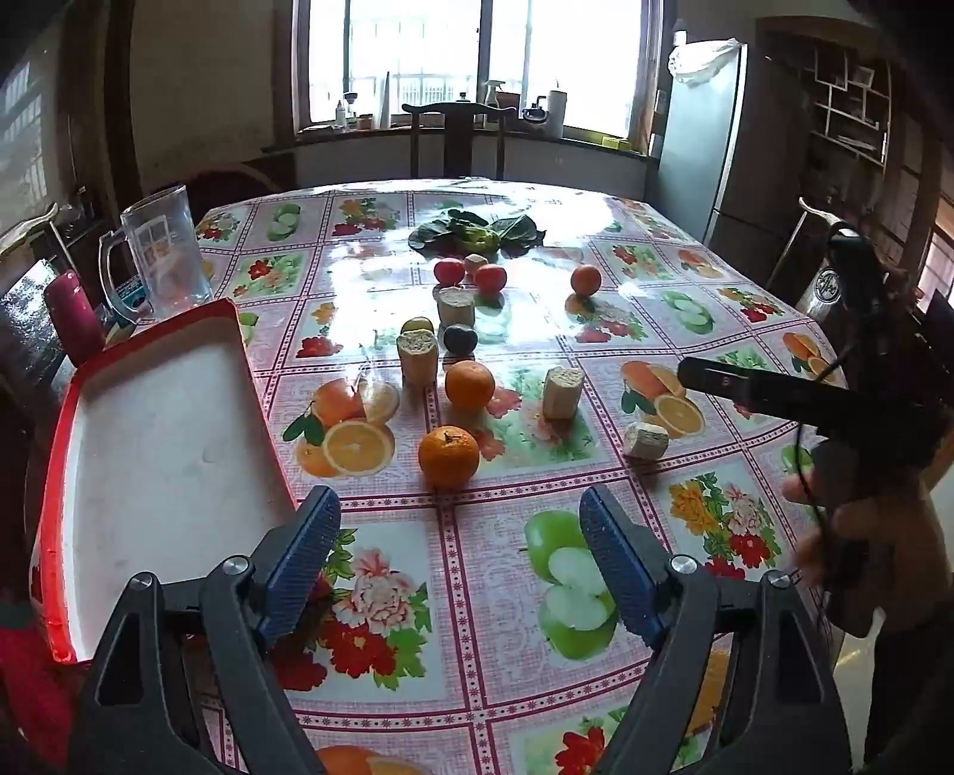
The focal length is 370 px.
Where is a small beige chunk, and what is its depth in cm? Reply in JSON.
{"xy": [564, 383], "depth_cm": 21.1}
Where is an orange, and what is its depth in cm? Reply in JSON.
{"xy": [448, 453], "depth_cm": 17.9}
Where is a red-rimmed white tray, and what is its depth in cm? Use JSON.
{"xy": [167, 480], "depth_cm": 19.3}
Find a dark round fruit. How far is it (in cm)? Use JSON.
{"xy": [458, 337], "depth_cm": 25.6}
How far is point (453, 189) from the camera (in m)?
0.507
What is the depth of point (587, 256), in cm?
38.4
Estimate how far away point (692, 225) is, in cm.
110.3
